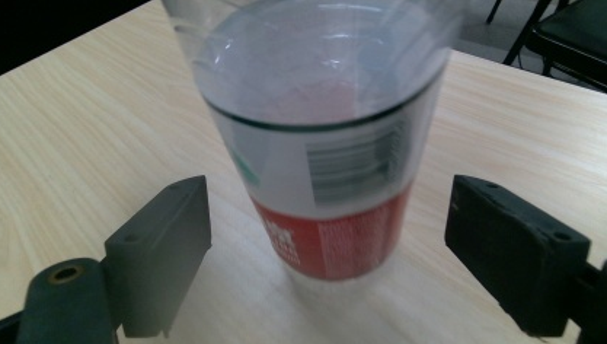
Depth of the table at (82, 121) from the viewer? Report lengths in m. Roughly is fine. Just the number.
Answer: 0.27
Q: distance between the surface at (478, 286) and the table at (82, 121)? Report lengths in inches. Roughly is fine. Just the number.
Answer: 12
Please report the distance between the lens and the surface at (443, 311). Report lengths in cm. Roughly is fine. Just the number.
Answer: 15
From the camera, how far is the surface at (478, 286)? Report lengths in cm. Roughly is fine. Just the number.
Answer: 16
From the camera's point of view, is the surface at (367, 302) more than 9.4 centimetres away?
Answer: yes
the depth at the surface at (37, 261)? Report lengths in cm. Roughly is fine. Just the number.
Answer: 19
